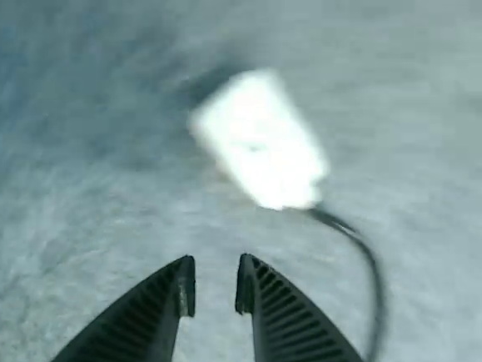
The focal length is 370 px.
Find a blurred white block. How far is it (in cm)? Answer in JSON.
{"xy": [261, 138], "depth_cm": 16.3}
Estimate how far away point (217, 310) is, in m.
0.17
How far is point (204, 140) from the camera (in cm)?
15.9
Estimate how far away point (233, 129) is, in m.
0.16
